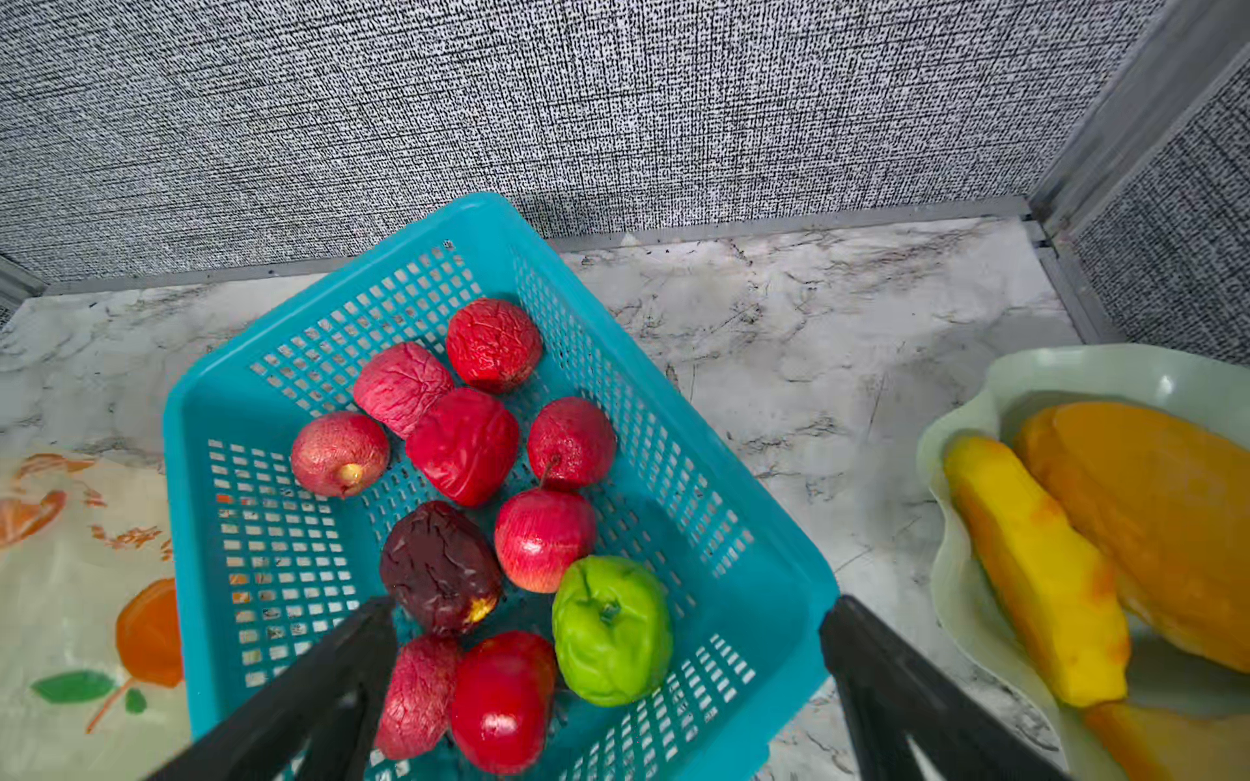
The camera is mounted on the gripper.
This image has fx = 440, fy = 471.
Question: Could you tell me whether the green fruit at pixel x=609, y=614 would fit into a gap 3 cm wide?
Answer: No.

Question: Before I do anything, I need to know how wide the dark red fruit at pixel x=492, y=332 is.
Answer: Roughly 6.8 cm.

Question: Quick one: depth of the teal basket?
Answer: Roughly 27.2 cm.

